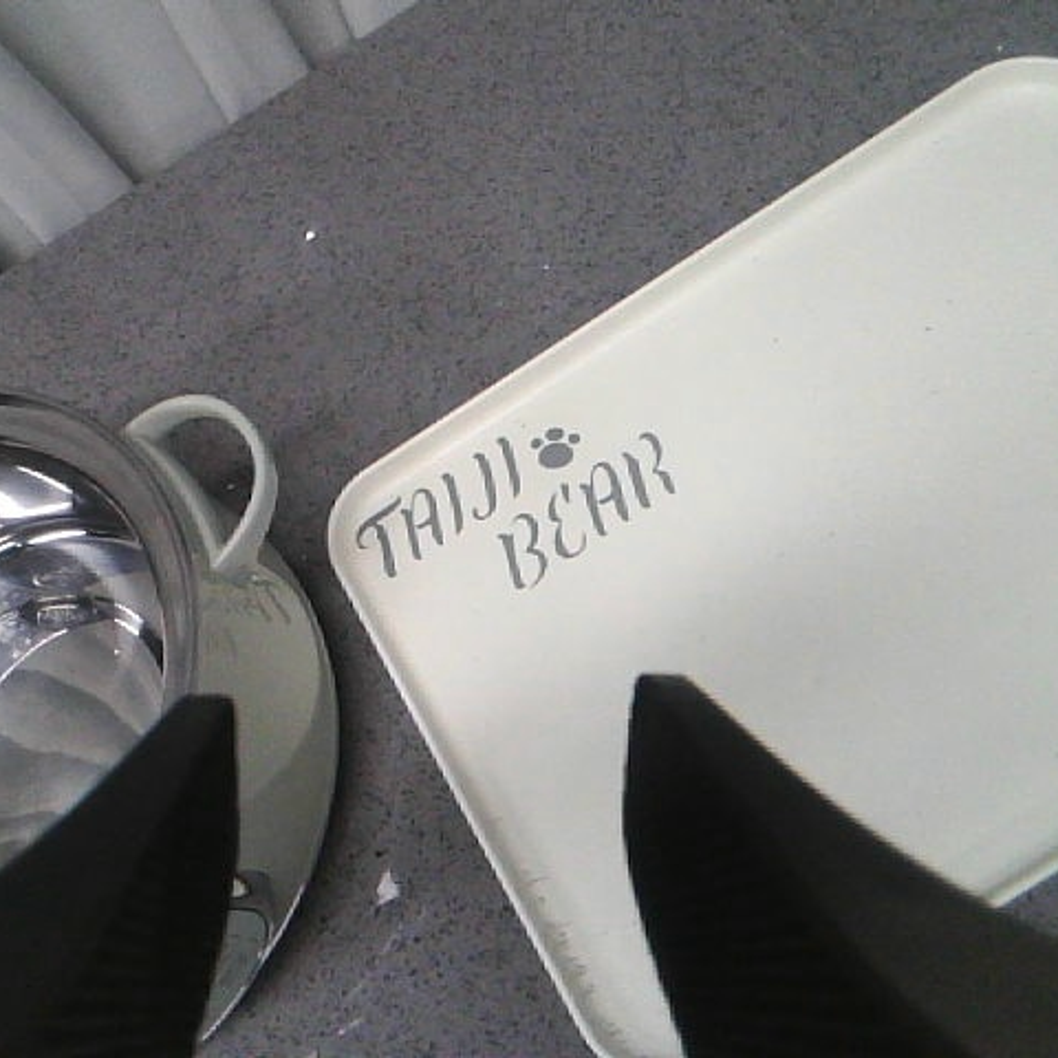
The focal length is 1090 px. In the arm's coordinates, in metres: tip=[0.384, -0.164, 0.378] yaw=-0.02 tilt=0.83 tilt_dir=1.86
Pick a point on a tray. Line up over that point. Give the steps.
Tray: pixel (829, 479)
Where the gripper would land: (672, 889)
Error right in the image: about 0.072 m
Error up in the image: about 0.149 m
Image right, in the arm's axes = (cos(yaw), sin(yaw)) = (cos(-0.02), sin(-0.02)) = (1.000, -0.020)
Image up, in the arm's axes = (-sin(yaw), cos(yaw)) = (0.020, 1.000)
Move = error right * image right + error up * image up = 0.072 * (1.000, -0.020) + 0.149 * (0.020, 1.000) = (0.075, 0.148) m
Target = tip + move = (0.384, -0.164) + (0.075, 0.148) = (0.459, -0.016) m
Distance to move = sqrt(0.075^2 + 0.148^2) = 0.166 m
Already lined up (within 0.02 m)? 0.166 >= 0.02, so no
